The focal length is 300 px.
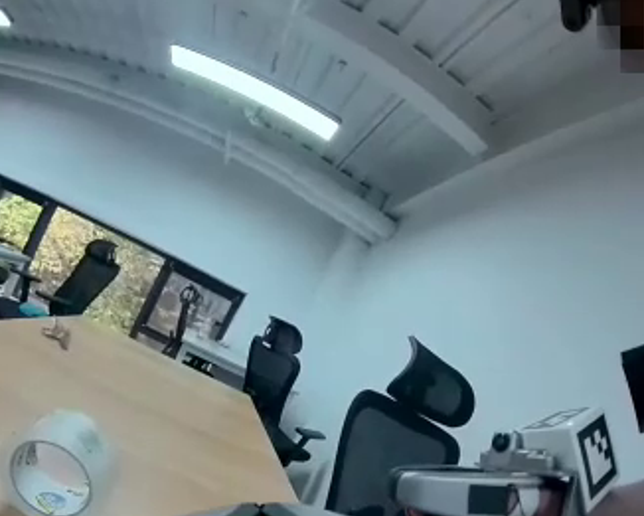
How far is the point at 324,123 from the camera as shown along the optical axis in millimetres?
1905

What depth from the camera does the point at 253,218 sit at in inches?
119.48

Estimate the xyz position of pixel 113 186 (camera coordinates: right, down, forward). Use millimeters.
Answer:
(-2015, -841, 2614)

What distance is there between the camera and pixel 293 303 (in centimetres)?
303.2

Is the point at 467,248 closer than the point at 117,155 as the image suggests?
Yes

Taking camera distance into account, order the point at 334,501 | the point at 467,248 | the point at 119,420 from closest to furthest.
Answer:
the point at 119,420, the point at 334,501, the point at 467,248

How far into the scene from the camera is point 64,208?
248.4cm

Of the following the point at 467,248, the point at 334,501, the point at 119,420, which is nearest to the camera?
the point at 119,420

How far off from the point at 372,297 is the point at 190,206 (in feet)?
6.321

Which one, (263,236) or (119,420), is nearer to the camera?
(119,420)

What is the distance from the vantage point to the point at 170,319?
2669 millimetres

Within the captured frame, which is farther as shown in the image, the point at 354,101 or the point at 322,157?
the point at 322,157

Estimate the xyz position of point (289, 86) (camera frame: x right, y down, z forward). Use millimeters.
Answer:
(-208, -1411, 2426)

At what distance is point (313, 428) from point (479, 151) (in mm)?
2196

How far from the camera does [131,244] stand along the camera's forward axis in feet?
8.736

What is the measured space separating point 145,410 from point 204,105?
284.4cm

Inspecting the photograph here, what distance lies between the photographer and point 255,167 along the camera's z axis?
2.664m

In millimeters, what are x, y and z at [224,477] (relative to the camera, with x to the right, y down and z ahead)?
(-152, 363, 388)

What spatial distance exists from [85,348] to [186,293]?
167.2cm

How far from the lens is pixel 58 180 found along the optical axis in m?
2.415

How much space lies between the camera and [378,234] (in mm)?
2767

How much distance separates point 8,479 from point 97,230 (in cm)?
324.5

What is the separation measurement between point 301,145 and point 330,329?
1.847 metres
